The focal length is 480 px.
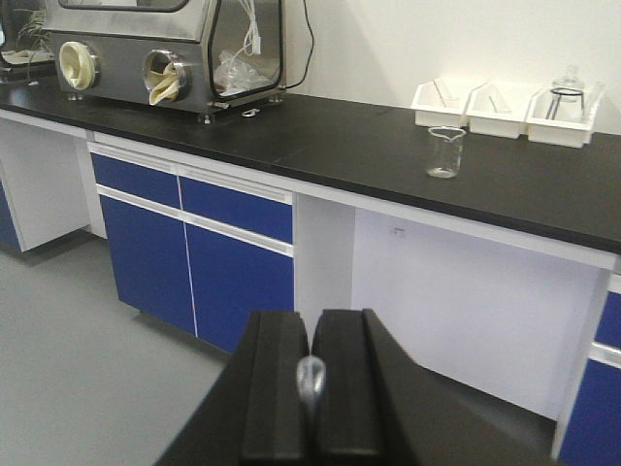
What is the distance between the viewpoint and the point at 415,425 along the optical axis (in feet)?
0.24

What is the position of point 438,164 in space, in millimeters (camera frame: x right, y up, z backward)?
(274, 115, -1024)

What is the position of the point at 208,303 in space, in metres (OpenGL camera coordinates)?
(-0.314, -0.263, -1.471)

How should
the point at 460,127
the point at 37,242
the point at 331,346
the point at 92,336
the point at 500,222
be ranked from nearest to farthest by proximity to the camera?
the point at 331,346 → the point at 500,222 → the point at 460,127 → the point at 92,336 → the point at 37,242

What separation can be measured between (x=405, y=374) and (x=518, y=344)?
54.39 inches

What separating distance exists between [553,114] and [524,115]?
0.258 ft

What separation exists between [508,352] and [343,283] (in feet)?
1.66

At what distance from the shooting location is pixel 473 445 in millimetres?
68

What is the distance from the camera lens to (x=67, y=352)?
1.65 meters

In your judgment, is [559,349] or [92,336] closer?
[559,349]

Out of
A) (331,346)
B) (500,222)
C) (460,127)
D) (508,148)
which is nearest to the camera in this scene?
(331,346)

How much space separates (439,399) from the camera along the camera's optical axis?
80mm

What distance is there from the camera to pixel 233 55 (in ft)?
4.89

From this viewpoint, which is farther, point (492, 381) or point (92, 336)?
point (92, 336)

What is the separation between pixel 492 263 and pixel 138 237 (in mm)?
1075

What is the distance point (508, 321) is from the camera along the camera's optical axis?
4.285 feet

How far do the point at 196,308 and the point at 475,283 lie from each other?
84.5cm

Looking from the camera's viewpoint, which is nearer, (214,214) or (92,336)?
(214,214)

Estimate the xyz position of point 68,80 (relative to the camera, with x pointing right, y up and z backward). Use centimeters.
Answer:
(-81.5, 46.6, -162.1)

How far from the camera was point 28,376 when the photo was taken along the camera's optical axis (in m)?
1.54

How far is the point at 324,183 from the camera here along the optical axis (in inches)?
41.38

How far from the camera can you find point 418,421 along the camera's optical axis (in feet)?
0.24

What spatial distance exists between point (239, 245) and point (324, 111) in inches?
23.39
